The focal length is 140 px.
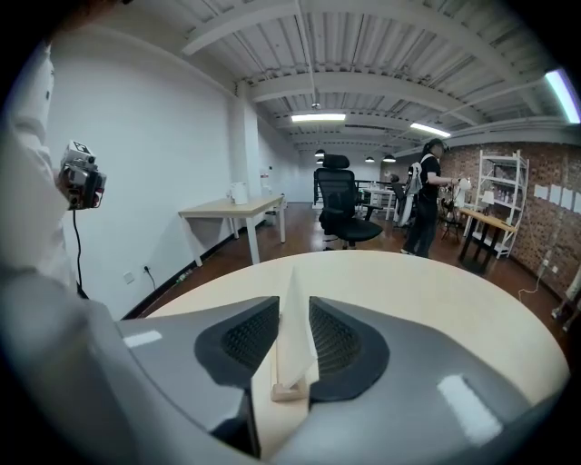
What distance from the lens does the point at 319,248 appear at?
77.94 inches

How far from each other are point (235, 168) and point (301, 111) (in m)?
2.861

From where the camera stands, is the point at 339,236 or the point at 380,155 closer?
the point at 339,236

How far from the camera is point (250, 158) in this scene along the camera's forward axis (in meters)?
2.301

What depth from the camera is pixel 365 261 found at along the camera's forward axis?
1.303 feet

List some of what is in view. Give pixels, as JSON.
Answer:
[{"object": "pale card", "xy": [293, 332]}, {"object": "small wooden holder", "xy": [289, 393]}]

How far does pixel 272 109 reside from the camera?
3.066m

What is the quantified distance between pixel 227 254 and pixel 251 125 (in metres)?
2.383

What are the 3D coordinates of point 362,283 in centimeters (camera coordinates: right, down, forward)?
(17.6, 13.2, 30.9)

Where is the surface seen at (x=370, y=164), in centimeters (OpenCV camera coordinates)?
(354.2, -299.6, 534.5)

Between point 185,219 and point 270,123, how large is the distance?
3786 millimetres

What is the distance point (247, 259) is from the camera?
1.752 meters

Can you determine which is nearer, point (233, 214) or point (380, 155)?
point (233, 214)

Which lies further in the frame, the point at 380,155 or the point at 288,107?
the point at 380,155

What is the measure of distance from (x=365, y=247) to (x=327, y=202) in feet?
3.472

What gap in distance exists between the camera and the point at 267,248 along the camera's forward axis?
202.9 centimetres

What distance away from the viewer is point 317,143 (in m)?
5.260

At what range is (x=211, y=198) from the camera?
1808 mm
